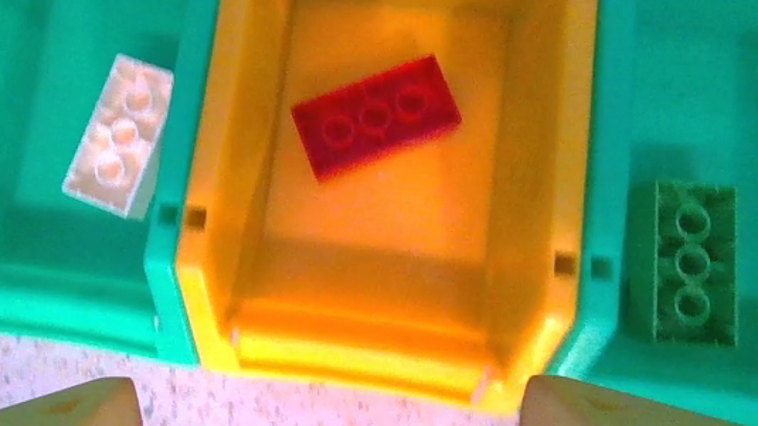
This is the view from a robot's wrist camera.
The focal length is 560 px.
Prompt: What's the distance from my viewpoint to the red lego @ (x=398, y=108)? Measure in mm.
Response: 228 mm

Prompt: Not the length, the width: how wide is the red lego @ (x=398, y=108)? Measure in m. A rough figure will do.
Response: 0.03 m

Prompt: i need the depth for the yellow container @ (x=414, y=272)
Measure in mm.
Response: 239 mm

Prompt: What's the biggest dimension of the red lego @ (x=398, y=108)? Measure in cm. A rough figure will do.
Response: 6 cm

